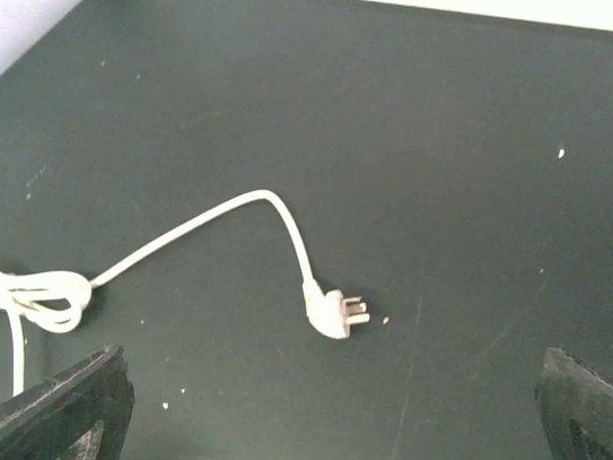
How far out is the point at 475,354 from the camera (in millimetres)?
305

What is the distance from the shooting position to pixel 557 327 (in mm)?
298

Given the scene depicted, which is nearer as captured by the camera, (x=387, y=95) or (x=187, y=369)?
(x=187, y=369)

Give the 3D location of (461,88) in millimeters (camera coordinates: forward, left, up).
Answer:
(426, -153, 139)

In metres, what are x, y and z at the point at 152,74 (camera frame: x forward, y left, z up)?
(0.587, 0.204, 0.207)

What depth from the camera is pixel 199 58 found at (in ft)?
1.889

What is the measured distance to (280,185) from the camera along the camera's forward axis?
0.430m

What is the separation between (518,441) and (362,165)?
0.825 ft

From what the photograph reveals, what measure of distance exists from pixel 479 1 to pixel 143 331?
1.627ft

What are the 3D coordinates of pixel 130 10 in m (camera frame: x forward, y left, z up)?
(0.696, 0.279, 0.347)

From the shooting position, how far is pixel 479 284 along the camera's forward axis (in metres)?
0.328

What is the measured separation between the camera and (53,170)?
54.3cm

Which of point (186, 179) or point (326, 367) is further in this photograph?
point (186, 179)

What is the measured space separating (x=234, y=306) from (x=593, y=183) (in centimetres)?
30.9

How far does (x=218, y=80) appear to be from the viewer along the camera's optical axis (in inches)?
21.28

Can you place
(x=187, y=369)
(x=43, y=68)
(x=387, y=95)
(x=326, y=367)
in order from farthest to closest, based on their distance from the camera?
(x=43, y=68) > (x=387, y=95) > (x=187, y=369) > (x=326, y=367)

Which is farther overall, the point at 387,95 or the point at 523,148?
the point at 387,95

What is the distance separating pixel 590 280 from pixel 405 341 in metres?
0.139

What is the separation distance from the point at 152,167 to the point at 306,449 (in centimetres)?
33.6

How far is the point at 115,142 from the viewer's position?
1.758 feet

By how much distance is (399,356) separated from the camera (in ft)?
1.049

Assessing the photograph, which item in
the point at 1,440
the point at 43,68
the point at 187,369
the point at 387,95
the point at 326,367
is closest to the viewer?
the point at 1,440
